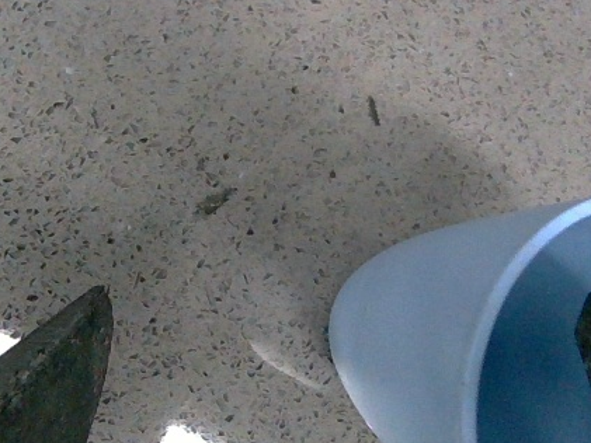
| point (299,129) depth (inches) | 8 |
| depth of point (358,168) (inches) | 8 |
| point (171,138) depth estimate (inches) | 7 |
| camera range to point (122,122) (inches) | 7 |
